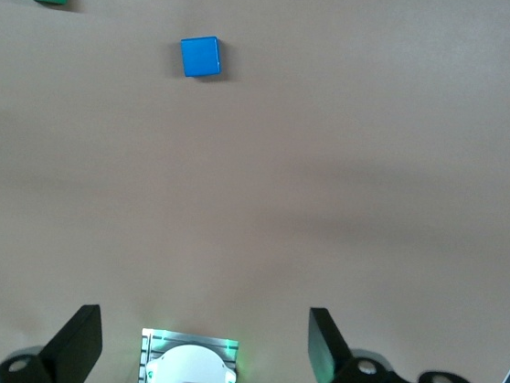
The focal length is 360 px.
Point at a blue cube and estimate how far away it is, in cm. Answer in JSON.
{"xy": [200, 55], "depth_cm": 48.5}
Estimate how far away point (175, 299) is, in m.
0.685
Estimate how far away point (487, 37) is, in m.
0.518
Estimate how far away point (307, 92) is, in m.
0.549
